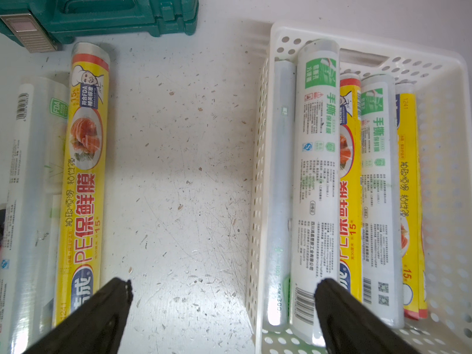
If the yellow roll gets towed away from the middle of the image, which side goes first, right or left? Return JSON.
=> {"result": "left"}
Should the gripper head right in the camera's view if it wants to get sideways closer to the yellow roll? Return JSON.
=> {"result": "no"}
